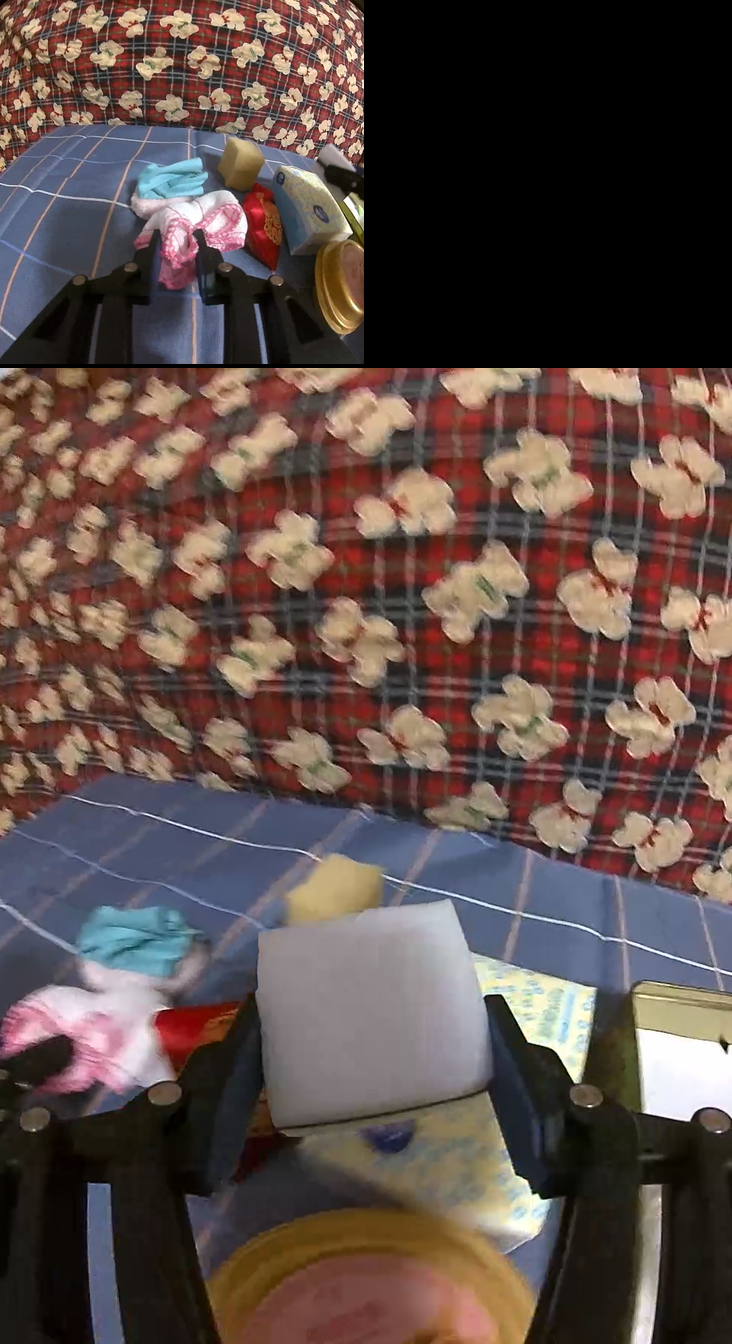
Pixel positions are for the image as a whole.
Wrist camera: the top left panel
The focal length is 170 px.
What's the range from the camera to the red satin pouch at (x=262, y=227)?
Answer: About 14.1 centimetres
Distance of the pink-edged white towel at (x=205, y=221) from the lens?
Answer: About 12.6 centimetres
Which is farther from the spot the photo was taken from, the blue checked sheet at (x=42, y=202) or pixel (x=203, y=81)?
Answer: Pixel (x=203, y=81)
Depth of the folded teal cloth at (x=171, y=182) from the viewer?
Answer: About 17.0 centimetres
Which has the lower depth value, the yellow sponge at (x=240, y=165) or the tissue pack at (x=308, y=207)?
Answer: The tissue pack
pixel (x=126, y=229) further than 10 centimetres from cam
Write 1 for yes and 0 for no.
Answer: 1
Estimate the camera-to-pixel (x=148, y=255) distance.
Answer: About 8.2 centimetres
